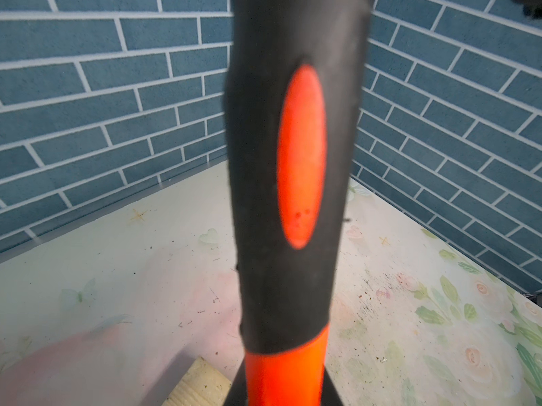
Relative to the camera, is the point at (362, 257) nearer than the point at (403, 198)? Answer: Yes
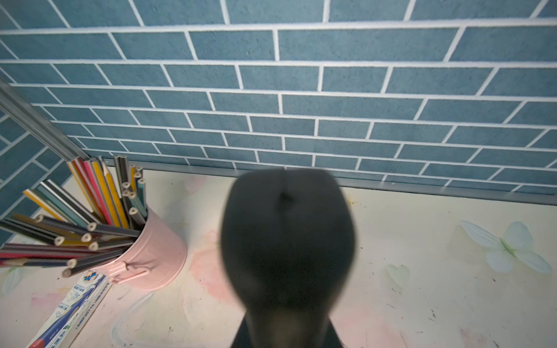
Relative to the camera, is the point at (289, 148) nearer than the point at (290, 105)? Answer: No
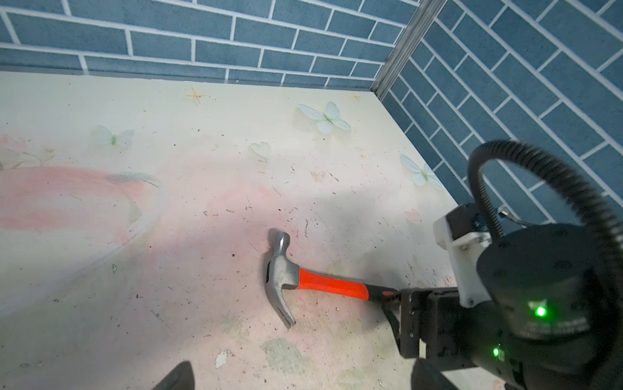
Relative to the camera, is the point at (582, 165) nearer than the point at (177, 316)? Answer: No
